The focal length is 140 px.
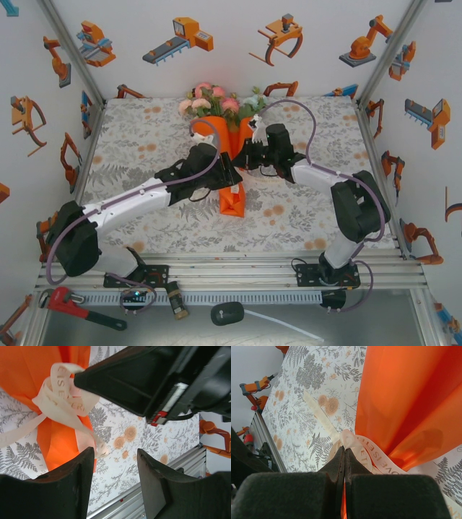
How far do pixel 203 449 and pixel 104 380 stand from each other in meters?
0.673

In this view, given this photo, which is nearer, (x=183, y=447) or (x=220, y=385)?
(x=220, y=385)

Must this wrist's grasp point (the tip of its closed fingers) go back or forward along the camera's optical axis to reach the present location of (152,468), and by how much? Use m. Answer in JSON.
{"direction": "back", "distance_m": 0.062}

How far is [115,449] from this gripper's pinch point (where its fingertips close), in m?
0.192

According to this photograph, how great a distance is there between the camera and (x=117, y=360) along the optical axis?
4.76 inches

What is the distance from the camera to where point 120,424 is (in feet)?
1.118

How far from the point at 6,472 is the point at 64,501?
0.215 metres

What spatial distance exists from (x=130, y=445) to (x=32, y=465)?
8.90 inches

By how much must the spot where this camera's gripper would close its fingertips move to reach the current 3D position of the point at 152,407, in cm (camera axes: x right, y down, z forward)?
(3.6, -4.3, -1.2)

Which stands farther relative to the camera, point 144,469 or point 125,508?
point 125,508

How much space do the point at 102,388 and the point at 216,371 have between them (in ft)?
0.310

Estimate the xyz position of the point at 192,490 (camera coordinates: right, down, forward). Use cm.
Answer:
(2.5, 1.9, 4.5)

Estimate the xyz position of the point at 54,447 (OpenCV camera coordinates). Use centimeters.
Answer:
(-7.2, 1.8, 17.1)

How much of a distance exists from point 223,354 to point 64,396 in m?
0.145

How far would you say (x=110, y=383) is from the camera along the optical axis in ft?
0.448

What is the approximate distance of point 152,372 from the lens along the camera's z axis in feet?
0.409

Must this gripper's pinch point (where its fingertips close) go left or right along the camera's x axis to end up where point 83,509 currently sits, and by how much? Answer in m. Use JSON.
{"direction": "left", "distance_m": 0.023}

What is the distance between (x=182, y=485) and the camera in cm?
4.6

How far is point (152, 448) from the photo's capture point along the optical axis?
0.422 meters

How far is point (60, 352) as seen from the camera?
18.5cm

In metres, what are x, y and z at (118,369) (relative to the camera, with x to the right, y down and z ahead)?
(0.004, -0.057, 0.127)

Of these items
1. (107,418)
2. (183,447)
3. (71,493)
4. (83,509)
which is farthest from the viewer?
(183,447)

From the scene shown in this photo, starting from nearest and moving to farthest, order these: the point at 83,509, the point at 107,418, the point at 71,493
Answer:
1. the point at 71,493
2. the point at 83,509
3. the point at 107,418

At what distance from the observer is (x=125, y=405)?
0.146 m

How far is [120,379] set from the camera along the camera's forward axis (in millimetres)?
133

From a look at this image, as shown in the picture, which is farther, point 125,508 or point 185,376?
point 125,508

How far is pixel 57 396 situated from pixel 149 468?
123 millimetres
